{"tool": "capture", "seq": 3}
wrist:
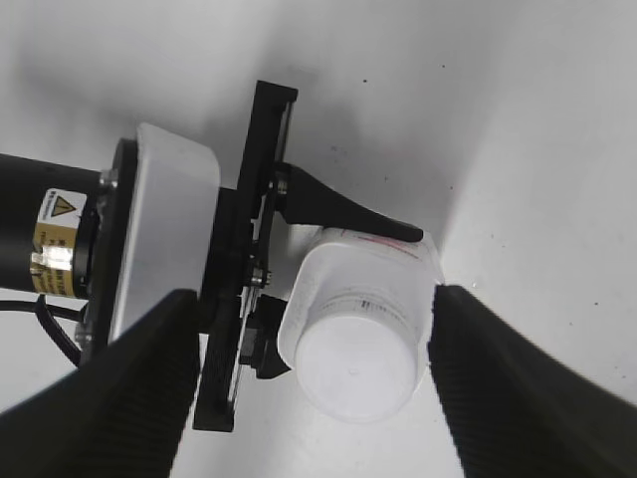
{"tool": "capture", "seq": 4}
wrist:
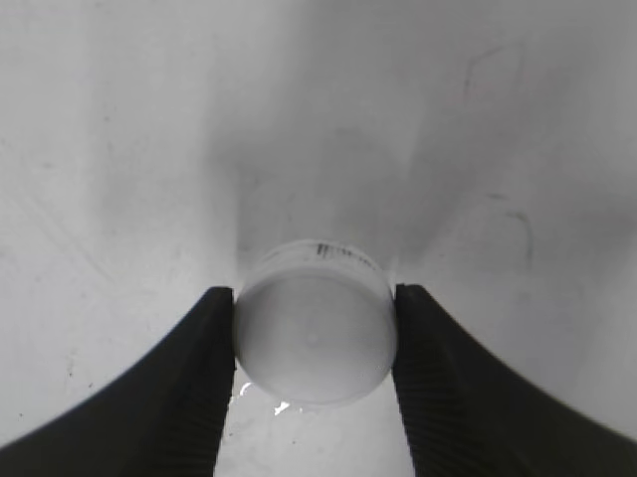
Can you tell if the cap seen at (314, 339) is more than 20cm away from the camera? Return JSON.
{"result": false}

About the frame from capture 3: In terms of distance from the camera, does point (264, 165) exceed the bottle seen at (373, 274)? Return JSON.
{"result": true}

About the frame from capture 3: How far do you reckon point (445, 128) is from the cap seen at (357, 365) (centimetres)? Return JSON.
{"result_cm": 15.0}

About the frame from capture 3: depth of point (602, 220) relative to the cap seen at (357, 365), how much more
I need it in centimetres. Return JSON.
{"result_cm": 9.9}

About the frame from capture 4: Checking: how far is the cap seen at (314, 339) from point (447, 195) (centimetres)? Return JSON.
{"result_cm": 5.1}

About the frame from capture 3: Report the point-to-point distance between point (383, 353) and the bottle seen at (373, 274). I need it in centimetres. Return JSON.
{"result_cm": 3.1}

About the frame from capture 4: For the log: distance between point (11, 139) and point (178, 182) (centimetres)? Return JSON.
{"result_cm": 4.5}

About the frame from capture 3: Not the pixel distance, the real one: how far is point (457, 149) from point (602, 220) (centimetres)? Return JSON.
{"result_cm": 8.1}

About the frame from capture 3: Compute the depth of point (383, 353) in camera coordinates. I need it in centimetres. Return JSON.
{"result_cm": 15.0}

